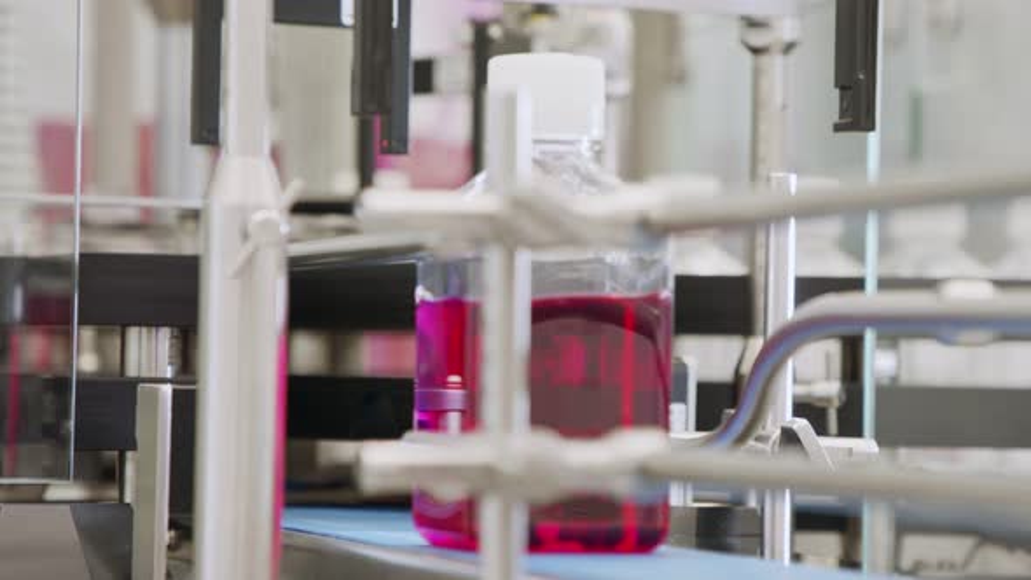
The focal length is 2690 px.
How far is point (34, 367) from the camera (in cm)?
134.5
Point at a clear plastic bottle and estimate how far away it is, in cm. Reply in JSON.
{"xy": [567, 331], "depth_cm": 105.6}
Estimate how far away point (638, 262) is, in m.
1.087
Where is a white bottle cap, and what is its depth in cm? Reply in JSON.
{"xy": [556, 91], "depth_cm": 107.5}
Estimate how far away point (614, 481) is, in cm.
78.8
